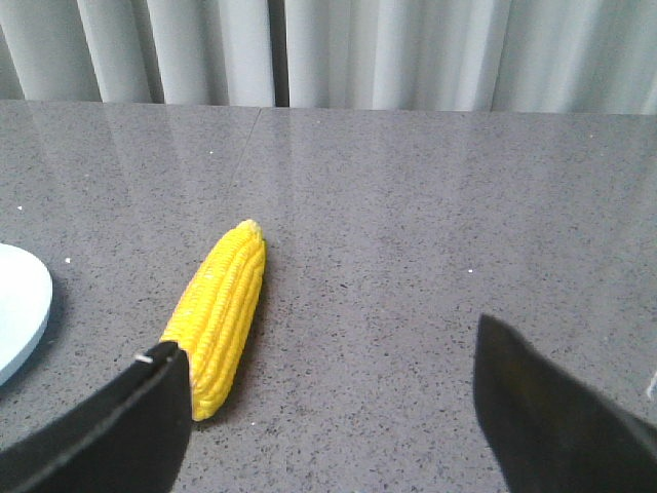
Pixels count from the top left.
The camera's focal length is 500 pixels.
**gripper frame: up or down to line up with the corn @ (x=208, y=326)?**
down

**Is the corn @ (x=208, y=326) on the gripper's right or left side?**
left

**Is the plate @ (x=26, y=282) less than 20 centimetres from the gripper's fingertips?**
no

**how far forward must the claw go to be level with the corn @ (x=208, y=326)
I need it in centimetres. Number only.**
16.8

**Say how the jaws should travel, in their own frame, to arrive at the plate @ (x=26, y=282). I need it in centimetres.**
22.9 left, 9.7 down and 24.6 forward

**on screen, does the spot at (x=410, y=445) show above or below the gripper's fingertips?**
below

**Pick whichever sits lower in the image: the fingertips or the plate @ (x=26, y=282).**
the fingertips

